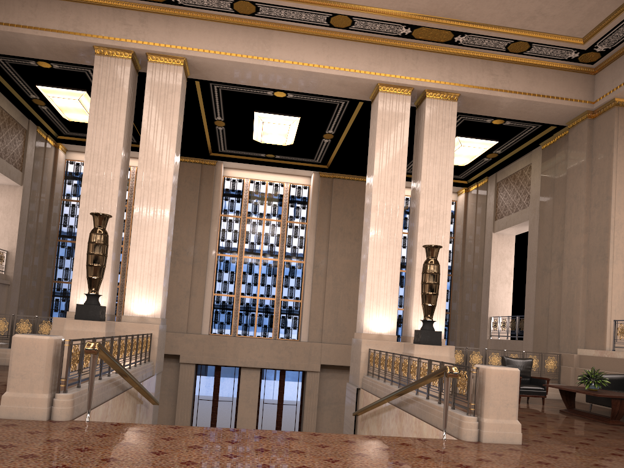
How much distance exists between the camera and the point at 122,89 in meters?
11.1

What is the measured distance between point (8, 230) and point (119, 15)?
23.7 feet

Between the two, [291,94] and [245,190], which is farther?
[245,190]

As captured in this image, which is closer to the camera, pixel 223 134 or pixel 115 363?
pixel 115 363

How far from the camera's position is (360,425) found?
1001cm

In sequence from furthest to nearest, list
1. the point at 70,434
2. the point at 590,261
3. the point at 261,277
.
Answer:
the point at 261,277 > the point at 590,261 > the point at 70,434

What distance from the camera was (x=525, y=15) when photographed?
1078cm

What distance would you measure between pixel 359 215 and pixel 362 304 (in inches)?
291

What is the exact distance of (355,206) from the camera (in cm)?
1831

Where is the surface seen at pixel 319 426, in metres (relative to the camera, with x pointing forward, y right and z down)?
(17.23, 0.24, 6.34)

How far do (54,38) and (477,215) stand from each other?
1294 cm

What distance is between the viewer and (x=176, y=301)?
17047 mm

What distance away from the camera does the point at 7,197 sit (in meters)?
15.1

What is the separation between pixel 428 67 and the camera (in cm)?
1186

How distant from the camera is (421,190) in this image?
11.6 metres

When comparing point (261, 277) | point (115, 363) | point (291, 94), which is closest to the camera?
point (115, 363)

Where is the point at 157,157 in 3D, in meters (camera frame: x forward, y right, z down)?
(10.98, -3.07, -1.50)

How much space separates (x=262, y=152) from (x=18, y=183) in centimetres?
695

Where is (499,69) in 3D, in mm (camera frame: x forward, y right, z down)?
(12066, 4034, -3498)

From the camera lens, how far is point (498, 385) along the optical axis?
5.68 meters

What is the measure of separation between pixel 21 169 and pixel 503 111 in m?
12.7

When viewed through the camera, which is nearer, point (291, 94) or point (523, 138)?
point (291, 94)

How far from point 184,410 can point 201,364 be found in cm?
155
